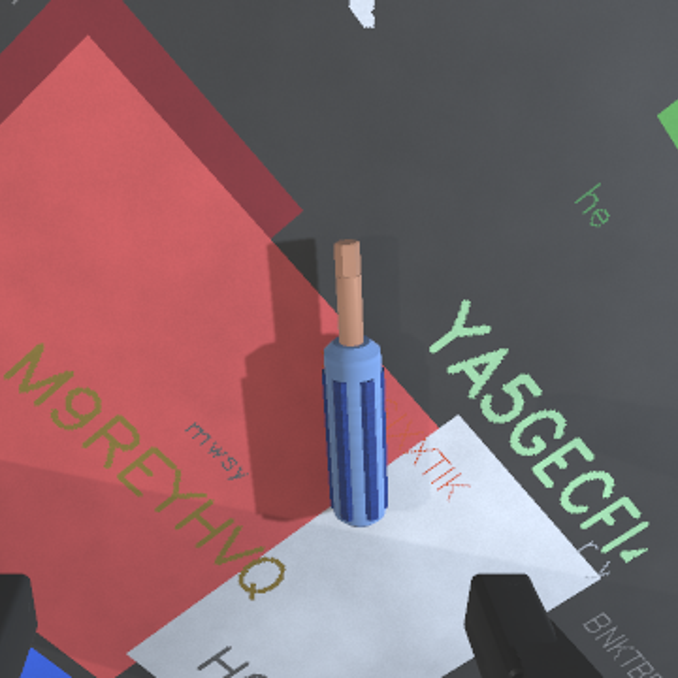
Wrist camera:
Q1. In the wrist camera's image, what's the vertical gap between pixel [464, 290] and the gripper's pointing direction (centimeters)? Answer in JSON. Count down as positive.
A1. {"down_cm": -1.5}

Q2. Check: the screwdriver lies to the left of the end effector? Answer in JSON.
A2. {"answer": false}

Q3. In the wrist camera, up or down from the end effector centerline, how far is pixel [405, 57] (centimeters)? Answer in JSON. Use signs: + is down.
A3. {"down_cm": -8.5}

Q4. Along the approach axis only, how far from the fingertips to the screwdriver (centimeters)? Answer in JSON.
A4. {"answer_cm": 9.6}

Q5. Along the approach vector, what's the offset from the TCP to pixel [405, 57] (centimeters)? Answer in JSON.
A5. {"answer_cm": 11.8}

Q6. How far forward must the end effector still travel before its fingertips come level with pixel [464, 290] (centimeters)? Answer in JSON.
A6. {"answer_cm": 11.6}

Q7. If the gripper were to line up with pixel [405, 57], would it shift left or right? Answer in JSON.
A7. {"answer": "right"}

